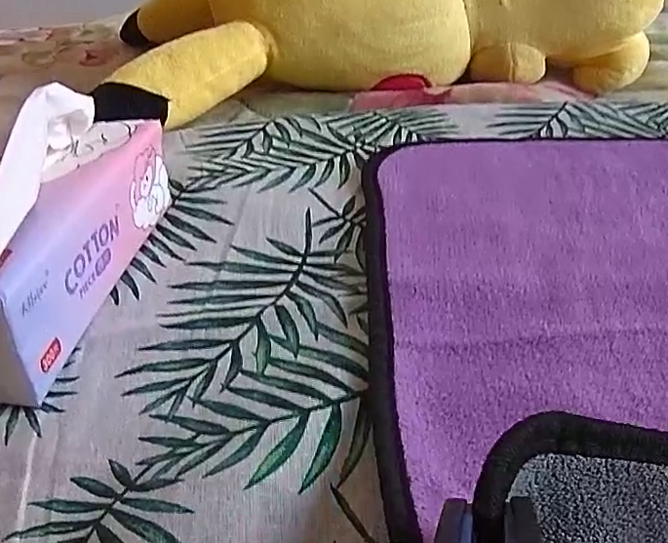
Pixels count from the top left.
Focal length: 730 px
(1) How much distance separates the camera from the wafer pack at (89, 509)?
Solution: The camera can't see the wafer pack from here.
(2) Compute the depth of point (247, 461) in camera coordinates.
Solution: 23.3 centimetres
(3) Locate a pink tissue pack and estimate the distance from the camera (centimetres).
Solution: (19, 268), 25.4 centimetres
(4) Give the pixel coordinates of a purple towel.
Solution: (642, 278)
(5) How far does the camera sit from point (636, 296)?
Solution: 28.4 centimetres
